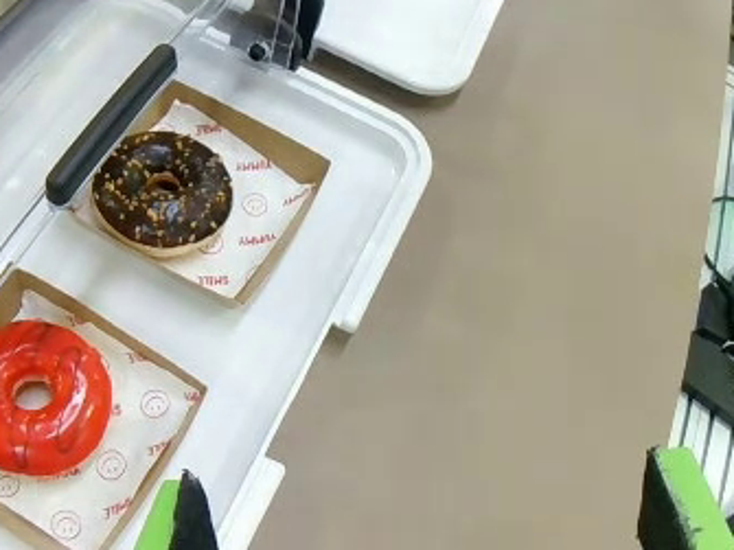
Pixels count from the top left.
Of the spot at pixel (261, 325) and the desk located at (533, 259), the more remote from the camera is the desk located at (533, 259).
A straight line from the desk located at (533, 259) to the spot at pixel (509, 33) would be 0.24 meters long.
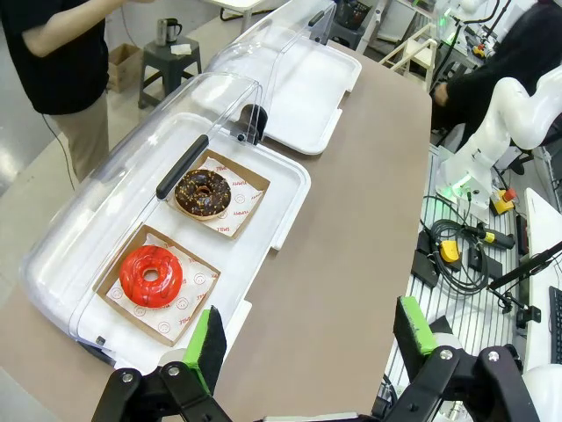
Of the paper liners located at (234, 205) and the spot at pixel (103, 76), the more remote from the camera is the spot at pixel (103, 76).
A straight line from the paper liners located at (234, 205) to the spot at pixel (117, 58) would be 1.81 meters long.
